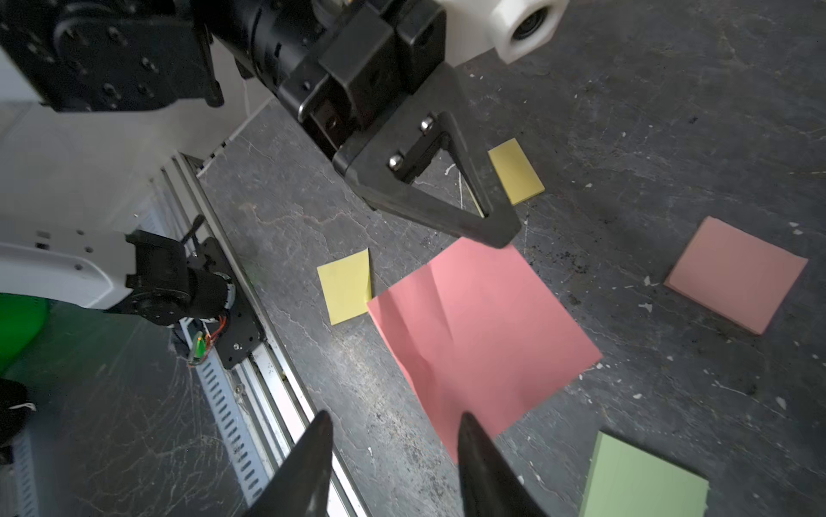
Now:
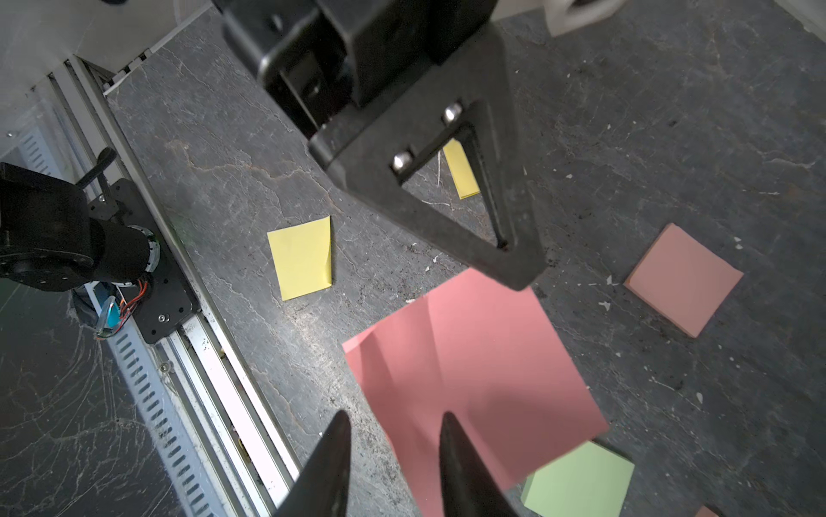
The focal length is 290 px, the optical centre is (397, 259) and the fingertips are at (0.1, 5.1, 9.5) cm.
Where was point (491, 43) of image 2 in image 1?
[445, 74]
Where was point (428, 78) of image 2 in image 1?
[406, 103]
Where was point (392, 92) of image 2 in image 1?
[383, 117]
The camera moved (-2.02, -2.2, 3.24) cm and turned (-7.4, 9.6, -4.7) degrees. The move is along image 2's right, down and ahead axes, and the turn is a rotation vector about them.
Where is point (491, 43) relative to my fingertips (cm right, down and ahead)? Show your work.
Match in image 1: (445, 74)
Lens distortion: small
With the camera's turn undone = (445, 74) rotated by (7.4, -9.6, 4.7) degrees = (416, 24)
Disparity in x = 416 - 491 = -75 px
Pixels from centre = 416 - 397 = 19 px
Depth = (focal length · move right - pixels from centre · move ahead) / disparity = (290 · (-2.02) - 19 · 3.24) / (-75) = (-585.8 - 61.56) / (-75) = -647.36 / (-75) = 8.6 cm
Right of the camera ≈ 2.8 cm
Down from the camera ≈ -6.0 cm
From the fingertips = (right, down, depth) - fingertips = (2.8, -6.0, 8.6) - (0.1, 5.1, 9.5) = (2.7, -11.1, -0.9) cm
Would the fingertips close on that exact spot? no
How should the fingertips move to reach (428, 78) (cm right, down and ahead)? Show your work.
Match in image 1: (406, 103)
Lens distortion: small
With the camera's turn undone = (406, 103) rotated by (7.4, -9.6, 4.7) degrees = (371, 49)
Disparity in x = 371 - 428 = -57 px
Pixels from centre = 371 - 397 = -26 px
Depth = (focal length · move right - pixels from centre · move ahead) / disparity = (290 · (-2.02) - (-26) · 3.24) / (-57) = (-585.8 - (-84.24)) / (-57) = -501.56 / (-57) = 8.8 cm
Right of the camera ≈ 0.9 cm
Down from the camera ≈ -5.1 cm
From the fingertips = (right, down, depth) - fingertips = (0.9, -5.1, 8.8) - (0.1, 5.1, 9.5) = (0.8, -10.2, -0.7) cm
Would the fingertips close on that exact spot? no
